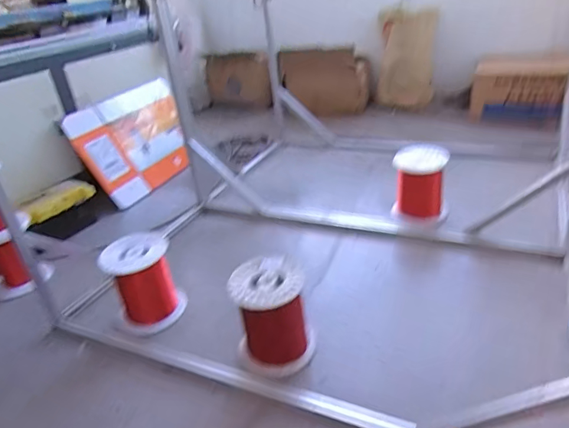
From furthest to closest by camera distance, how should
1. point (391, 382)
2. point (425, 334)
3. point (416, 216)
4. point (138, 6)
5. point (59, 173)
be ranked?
point (138, 6), point (59, 173), point (416, 216), point (425, 334), point (391, 382)

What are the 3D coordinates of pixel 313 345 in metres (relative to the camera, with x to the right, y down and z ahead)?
(0.079, 0.356, 1.224)

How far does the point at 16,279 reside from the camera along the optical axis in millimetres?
1574

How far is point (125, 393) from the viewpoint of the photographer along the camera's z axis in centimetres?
111.2

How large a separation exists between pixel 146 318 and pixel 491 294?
3.411 feet

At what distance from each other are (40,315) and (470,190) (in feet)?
7.61

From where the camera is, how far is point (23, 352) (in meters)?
1.34

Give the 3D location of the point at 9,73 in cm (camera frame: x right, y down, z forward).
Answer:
(-105.1, -53.8, 172.9)

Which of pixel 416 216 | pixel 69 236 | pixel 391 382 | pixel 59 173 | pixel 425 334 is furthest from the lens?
pixel 59 173

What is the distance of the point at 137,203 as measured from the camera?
7.059ft

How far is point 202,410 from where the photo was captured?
42.22 inches

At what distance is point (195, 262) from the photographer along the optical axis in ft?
5.61

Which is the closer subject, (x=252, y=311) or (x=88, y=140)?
(x=252, y=311)

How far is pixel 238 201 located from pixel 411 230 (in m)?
0.72

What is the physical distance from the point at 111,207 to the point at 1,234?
589 millimetres

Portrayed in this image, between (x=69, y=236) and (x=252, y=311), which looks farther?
(x=69, y=236)

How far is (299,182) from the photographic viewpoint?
2117 millimetres

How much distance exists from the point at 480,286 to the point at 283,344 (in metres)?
0.61

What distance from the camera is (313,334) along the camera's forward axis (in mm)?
1255

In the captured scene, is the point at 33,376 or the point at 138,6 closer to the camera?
the point at 33,376

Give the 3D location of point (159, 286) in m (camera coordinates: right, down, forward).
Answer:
(-0.378, 0.219, 1.367)

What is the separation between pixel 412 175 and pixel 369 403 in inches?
33.21

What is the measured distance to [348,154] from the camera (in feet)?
7.90
